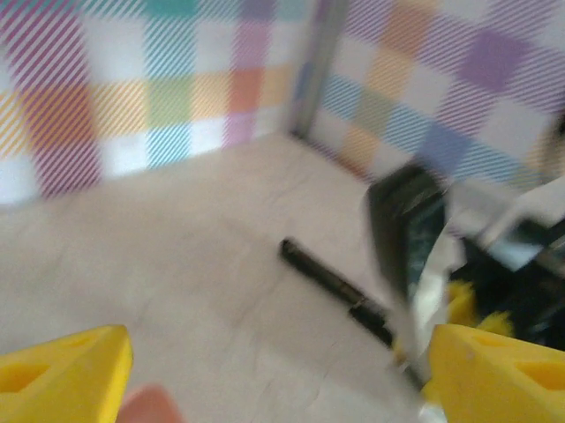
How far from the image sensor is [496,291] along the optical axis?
20.5 cm

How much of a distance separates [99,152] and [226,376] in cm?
40.2

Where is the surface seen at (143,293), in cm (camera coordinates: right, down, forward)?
(-16.9, 10.1, 43.5)

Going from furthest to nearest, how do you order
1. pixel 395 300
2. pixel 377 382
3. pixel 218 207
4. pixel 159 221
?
pixel 218 207 > pixel 159 221 > pixel 377 382 > pixel 395 300

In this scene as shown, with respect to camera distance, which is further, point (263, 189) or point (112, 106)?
point (263, 189)

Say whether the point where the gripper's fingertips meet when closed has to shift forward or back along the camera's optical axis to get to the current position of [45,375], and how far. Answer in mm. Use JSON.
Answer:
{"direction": "back", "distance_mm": 28}

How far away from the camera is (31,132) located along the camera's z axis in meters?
0.467

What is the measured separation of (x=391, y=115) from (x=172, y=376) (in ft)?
2.178

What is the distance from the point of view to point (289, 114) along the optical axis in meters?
0.870

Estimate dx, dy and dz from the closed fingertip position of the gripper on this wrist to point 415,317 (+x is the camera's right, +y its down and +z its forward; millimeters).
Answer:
(68, 17, 79)

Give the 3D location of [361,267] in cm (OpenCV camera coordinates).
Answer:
(13.5, 8.8, 55.7)

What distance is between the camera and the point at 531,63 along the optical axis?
1.870ft

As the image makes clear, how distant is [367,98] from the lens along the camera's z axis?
786 millimetres

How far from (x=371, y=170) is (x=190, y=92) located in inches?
18.01

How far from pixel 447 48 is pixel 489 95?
0.119 metres

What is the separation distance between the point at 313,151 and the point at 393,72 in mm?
242

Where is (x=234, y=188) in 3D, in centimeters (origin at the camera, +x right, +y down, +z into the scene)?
(-8.1, -4.6, 65.0)

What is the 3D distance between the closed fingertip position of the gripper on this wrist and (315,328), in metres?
0.377

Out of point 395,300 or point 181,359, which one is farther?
point 181,359

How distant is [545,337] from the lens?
182mm

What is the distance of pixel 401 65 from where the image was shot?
0.712 meters

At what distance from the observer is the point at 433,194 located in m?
0.138

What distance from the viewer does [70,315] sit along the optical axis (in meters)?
0.392

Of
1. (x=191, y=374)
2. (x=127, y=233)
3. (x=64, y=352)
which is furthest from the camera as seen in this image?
(x=127, y=233)

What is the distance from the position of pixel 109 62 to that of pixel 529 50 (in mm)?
663

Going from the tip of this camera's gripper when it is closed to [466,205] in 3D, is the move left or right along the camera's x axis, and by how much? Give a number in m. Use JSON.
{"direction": "right", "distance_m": 0.095}
